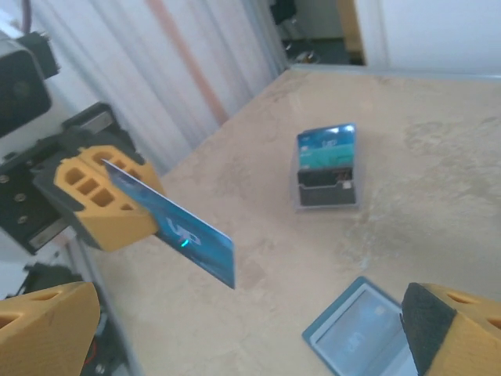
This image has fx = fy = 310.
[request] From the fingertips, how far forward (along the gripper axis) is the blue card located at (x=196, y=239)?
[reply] 2.2 in
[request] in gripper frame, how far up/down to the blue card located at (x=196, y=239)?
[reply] 0.8 in down
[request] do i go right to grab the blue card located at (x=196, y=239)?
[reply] No
